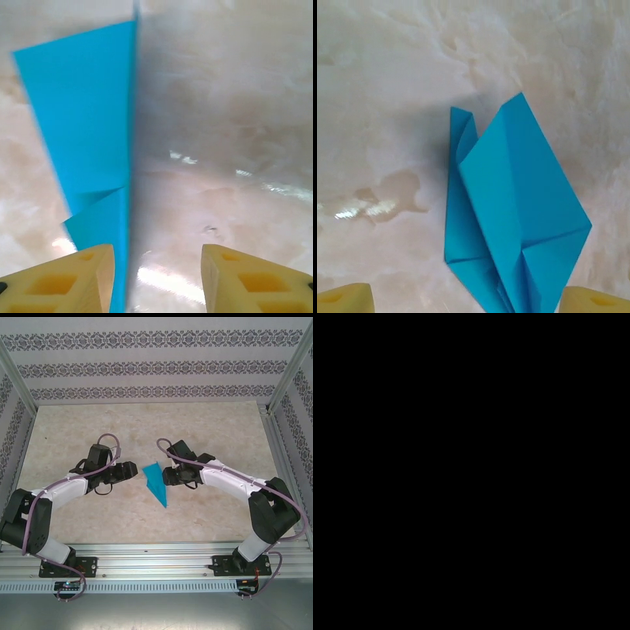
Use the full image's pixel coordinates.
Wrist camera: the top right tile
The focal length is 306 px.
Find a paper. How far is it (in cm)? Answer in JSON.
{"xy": [512, 225], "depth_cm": 18.9}
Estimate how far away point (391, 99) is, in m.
0.173
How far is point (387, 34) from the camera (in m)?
0.173
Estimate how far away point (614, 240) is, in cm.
35.1
